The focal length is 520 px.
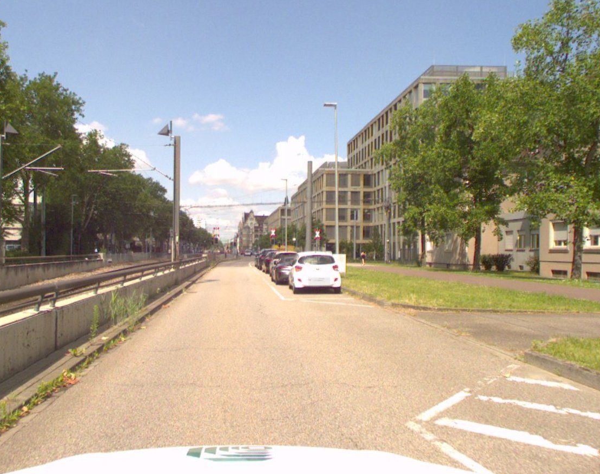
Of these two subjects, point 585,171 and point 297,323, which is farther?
point 585,171

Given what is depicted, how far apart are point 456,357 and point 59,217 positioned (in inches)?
2393

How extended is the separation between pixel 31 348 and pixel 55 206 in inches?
2353

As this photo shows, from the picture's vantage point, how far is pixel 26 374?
18.8ft

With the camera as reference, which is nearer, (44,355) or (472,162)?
(44,355)

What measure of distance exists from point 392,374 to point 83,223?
2911 inches

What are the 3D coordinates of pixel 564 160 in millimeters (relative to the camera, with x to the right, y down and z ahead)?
(12645, -3678, 28237)

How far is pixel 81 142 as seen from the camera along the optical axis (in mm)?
57061

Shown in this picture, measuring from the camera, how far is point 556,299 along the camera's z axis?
1709cm

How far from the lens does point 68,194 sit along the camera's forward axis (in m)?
67.6

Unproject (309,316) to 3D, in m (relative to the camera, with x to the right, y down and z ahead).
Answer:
(0.11, 1.84, 12.35)

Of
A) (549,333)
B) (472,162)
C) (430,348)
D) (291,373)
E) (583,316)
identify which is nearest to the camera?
(291,373)

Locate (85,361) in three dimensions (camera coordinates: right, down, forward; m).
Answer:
(-2.96, 1.68, 6.77)

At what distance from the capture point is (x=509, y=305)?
14408 mm

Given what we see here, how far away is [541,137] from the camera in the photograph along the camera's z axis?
1145 inches

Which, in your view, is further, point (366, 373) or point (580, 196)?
point (580, 196)

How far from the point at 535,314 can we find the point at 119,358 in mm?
10268

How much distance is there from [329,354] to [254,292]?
1212 cm

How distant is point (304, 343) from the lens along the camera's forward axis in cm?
870

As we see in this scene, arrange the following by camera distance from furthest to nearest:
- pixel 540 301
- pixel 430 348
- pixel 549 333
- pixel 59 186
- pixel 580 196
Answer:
1. pixel 59 186
2. pixel 580 196
3. pixel 540 301
4. pixel 549 333
5. pixel 430 348

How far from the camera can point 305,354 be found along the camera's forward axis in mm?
7710

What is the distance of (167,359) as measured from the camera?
7.30 m

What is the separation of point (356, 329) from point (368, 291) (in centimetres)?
740
